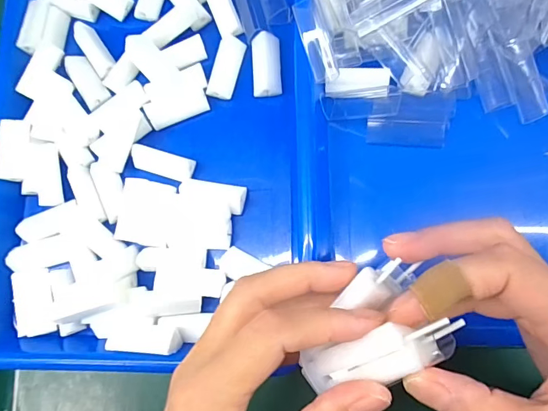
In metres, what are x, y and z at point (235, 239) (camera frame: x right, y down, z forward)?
(-0.027, 0.024, 0.300)

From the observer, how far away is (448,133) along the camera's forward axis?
28.7 centimetres

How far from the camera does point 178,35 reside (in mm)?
328

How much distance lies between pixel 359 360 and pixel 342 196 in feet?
0.448

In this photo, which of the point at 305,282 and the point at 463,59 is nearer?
the point at 305,282

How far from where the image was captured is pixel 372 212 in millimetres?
294

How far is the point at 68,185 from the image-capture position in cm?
32.5

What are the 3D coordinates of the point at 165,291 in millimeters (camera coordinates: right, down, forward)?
(-72, 58, 284)

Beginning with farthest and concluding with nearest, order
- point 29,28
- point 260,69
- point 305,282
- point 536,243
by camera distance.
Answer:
point 29,28, point 260,69, point 536,243, point 305,282

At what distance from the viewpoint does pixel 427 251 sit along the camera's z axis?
0.196m

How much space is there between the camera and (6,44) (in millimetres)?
341

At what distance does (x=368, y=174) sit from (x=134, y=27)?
0.752 feet

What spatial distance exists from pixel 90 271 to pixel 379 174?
21.3 cm

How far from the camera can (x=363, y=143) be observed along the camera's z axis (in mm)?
300

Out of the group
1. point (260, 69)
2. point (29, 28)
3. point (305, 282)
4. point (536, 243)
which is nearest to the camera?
point (305, 282)

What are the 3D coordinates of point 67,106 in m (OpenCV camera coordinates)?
(-0.161, -0.077, 0.332)

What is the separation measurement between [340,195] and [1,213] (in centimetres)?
25.5

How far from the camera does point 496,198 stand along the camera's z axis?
0.918 ft

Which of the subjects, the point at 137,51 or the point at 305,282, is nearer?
the point at 305,282

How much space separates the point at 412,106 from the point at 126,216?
0.722 feet

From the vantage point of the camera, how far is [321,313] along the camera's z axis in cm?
17.2

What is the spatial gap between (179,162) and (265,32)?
0.115 metres

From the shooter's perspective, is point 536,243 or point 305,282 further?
point 536,243
